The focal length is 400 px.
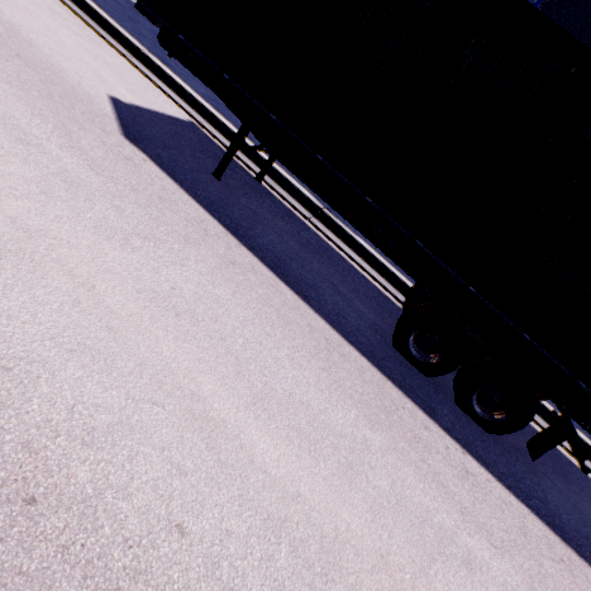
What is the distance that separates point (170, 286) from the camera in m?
3.25

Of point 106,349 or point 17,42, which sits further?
point 17,42

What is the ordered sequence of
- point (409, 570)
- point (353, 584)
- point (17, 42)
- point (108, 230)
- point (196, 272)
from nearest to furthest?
point (353, 584) < point (409, 570) < point (108, 230) < point (196, 272) < point (17, 42)

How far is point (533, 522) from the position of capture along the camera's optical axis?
14.1ft

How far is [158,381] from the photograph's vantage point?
2.40 metres

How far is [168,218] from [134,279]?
1331mm

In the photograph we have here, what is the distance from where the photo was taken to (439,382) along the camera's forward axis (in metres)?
5.72

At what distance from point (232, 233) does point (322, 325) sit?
158 cm

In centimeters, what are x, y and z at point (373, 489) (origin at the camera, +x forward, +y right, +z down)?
(297, 58, 145)

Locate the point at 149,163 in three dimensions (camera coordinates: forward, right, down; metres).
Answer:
(4.95, -1.79, -1.59)

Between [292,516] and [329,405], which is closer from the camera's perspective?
[292,516]

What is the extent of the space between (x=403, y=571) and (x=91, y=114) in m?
5.63

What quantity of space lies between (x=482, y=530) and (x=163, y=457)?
301 centimetres

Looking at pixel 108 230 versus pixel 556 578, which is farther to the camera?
pixel 556 578

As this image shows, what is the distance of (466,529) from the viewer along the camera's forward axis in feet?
11.1

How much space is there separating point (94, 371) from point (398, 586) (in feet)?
7.30

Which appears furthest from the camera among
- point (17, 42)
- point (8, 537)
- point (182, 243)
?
point (17, 42)

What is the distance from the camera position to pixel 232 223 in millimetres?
5217

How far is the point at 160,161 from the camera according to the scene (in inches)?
206

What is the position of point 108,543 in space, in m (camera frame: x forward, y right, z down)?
(1.55, -0.78, 1.03)

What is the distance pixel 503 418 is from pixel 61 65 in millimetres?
7573

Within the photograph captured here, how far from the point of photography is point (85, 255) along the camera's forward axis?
285 cm

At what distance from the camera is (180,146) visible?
20.6 feet
